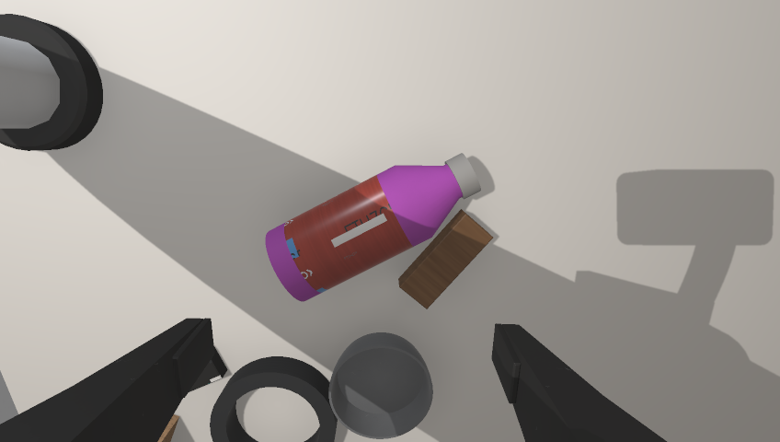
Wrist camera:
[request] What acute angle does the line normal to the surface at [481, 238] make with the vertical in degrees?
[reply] 0
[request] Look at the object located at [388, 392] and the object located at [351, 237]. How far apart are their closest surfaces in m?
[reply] 0.05
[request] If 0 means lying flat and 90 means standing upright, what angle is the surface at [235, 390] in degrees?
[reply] 0
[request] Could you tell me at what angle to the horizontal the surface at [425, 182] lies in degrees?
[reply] 41
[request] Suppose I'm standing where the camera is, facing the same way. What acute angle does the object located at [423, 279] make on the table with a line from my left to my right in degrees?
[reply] 49
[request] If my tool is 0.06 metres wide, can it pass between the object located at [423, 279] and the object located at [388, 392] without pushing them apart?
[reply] no
